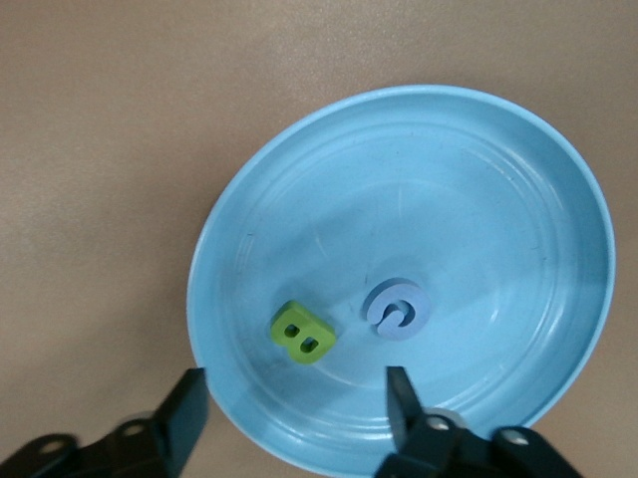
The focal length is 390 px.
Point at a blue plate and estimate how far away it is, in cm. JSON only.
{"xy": [497, 179], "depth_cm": 18.0}
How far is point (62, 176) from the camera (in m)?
0.170
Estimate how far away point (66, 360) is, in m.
0.198
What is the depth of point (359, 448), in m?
0.209
